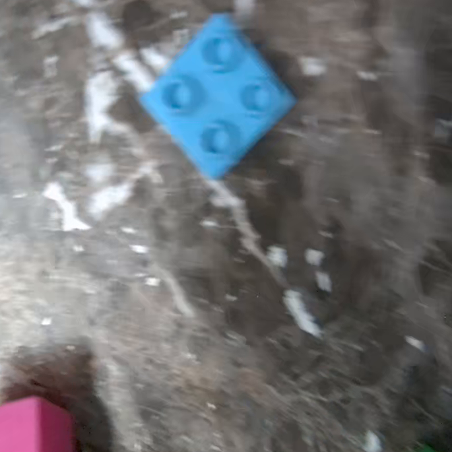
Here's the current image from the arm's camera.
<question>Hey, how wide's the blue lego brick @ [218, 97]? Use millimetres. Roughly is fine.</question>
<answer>34 millimeters.</answer>
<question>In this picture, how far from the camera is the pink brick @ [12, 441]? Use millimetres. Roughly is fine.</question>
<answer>140 millimeters.</answer>
